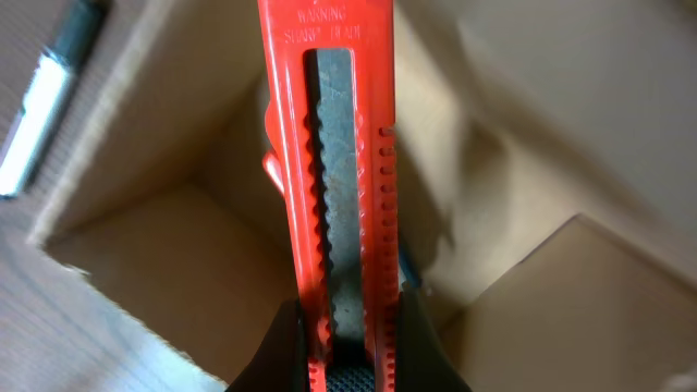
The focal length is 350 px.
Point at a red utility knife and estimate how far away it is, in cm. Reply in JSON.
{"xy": [347, 163], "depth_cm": 7.0}
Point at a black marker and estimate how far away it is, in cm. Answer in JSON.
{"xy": [49, 81], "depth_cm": 19.2}
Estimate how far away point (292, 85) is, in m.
0.064
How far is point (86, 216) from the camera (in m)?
0.131
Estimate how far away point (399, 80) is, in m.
0.185
